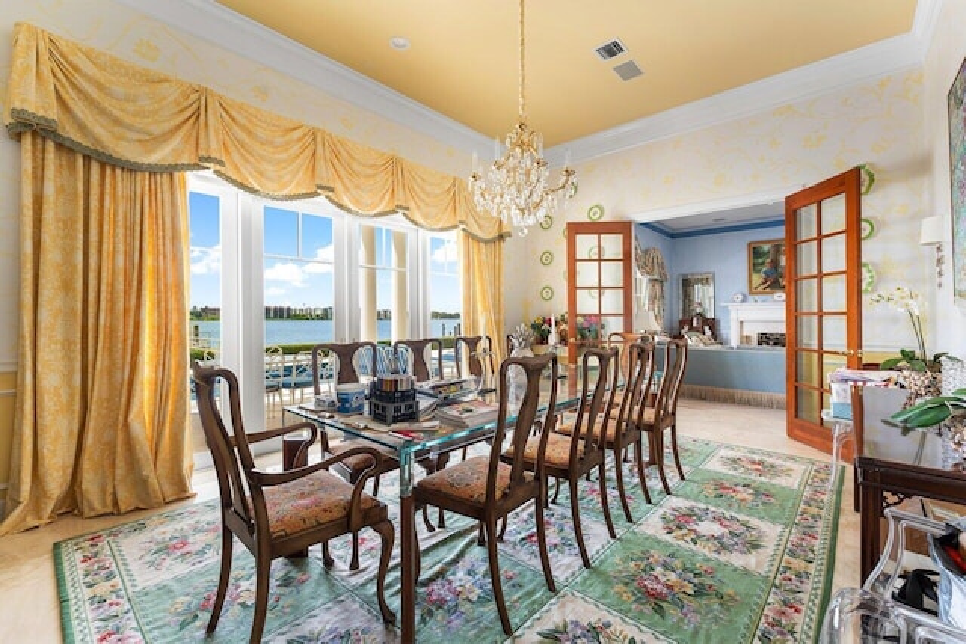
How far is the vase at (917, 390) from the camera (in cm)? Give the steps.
Endpoints: (897, 380), (942, 380)
True span ≈ 20.7 cm
Span in the image = 942 - 897 = 45 px
Focal length ≈ 430 px
Depth = focal length * true span / span in the image = 430 * 20.7 / 45 = 197.8 cm
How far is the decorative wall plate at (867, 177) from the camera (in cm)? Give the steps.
Endpoints: (864, 164), (867, 194)
True span ≈ 25.7 cm
Span in the image = sqrt((867 - 864)^2 + (194 - 164)^2) = 30 px
Depth = focal length * true span / span in the image = 430 * 25.7 / 30 = 368.4 cm
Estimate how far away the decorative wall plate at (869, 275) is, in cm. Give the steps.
Endpoints: (867, 262), (867, 293)
True span ≈ 26.1 cm
Span in the image = 293 - 262 = 31 px
Depth = focal length * true span / span in the image = 430 * 26.1 / 31 = 362.0 cm
